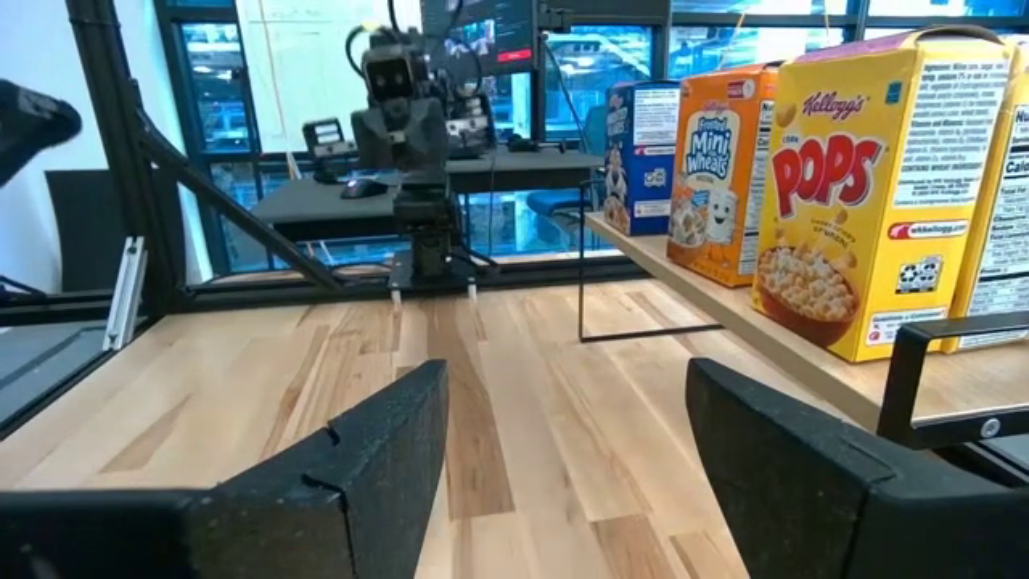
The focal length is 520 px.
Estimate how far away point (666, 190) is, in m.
0.429
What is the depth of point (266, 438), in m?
0.431
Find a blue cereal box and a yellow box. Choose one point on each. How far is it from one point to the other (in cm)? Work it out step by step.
Blue cereal box: pixel (640, 102), depth: about 40.1 cm
Yellow box: pixel (991, 291), depth: about 19.7 cm
Gap across the image: about 17.1 cm
Depth gap = 40.1 - 19.7 = 20.4 cm
Straight-line distance = sqrt(gap across the image^2 + depth gap^2) = sqrt(17.1^2 + 20.4^2) = 26.6 cm
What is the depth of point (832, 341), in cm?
22.4
